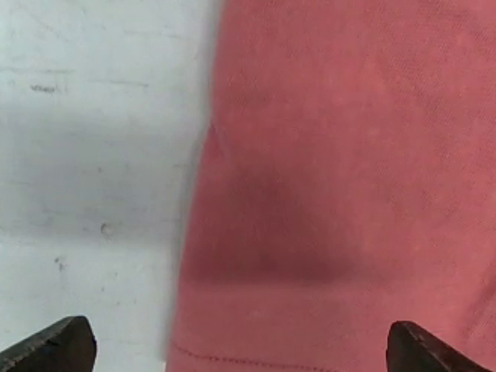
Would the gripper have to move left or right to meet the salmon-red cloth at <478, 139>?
It's right for the salmon-red cloth at <478, 139>.
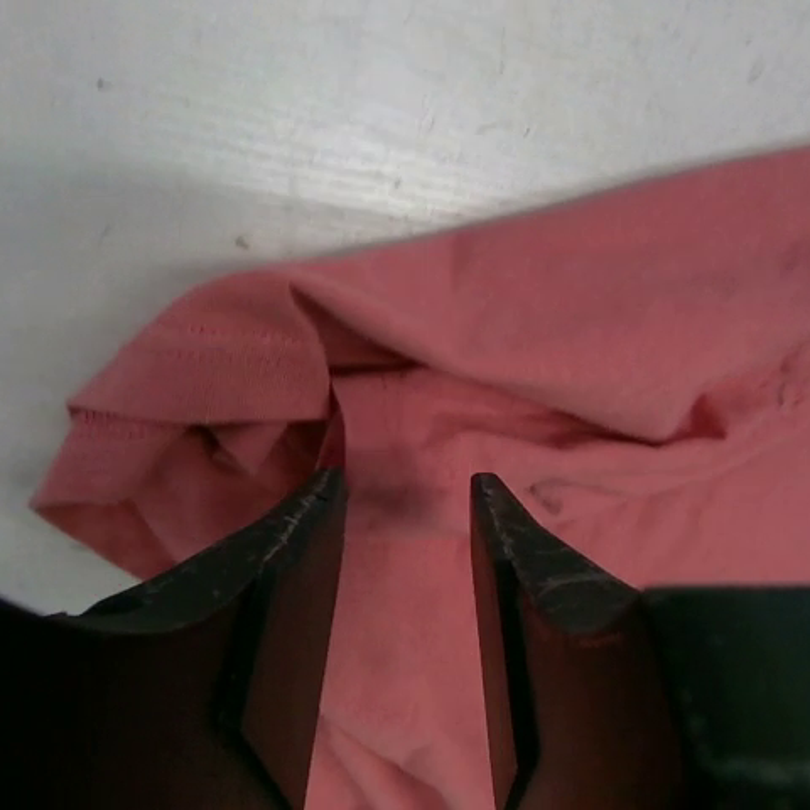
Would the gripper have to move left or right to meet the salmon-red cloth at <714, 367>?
It's right for the salmon-red cloth at <714, 367>.
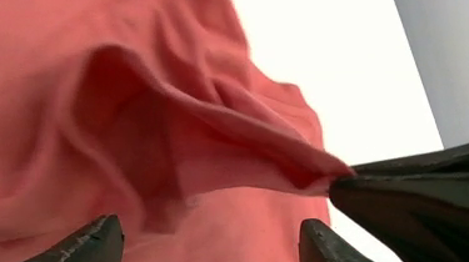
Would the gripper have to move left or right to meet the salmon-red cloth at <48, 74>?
It's left for the salmon-red cloth at <48, 74>.
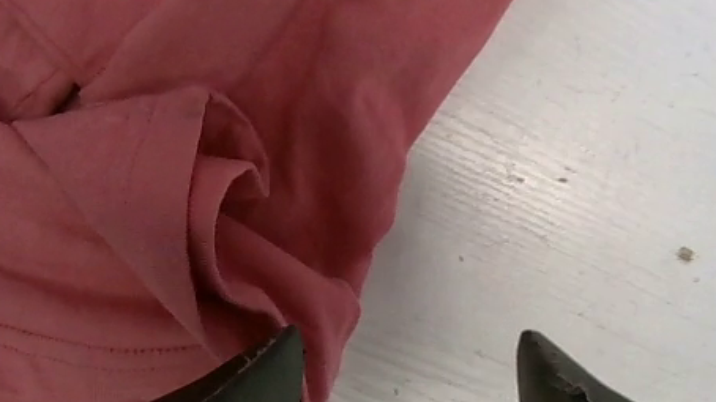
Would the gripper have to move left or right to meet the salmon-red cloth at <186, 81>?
It's left for the salmon-red cloth at <186, 81>.
